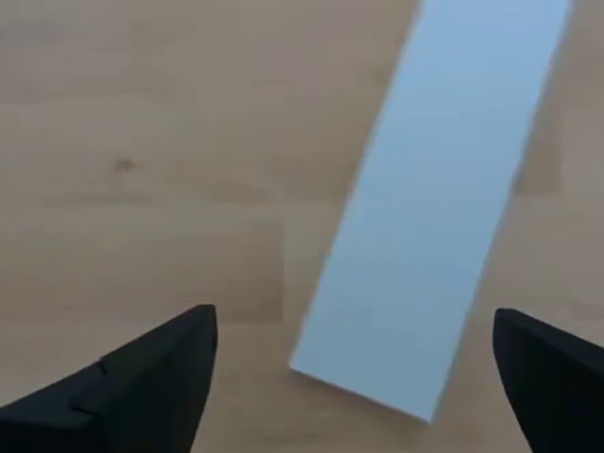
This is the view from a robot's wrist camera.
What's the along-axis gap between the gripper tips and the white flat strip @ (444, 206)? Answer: about 6 cm
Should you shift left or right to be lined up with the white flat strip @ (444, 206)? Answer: right
